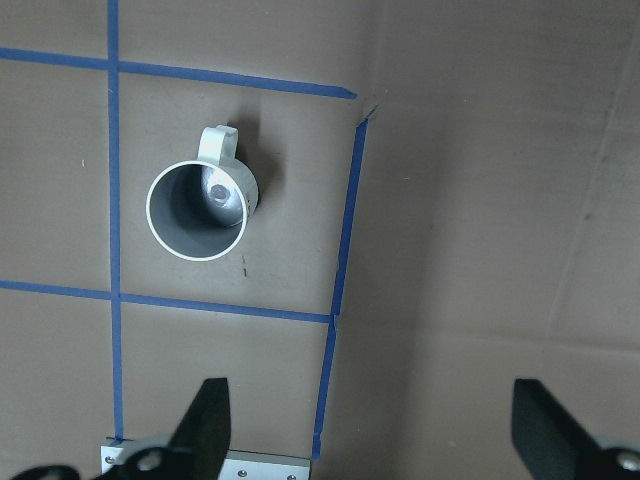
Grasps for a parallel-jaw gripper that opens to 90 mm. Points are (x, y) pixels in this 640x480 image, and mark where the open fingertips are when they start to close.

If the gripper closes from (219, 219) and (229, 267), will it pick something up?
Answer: Yes

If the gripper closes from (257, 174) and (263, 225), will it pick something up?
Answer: No

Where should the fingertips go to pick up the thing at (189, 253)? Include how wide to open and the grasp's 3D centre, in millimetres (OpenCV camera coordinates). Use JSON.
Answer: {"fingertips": [[174, 141], [203, 183]], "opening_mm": 43, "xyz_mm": [-118, -66, 402]}

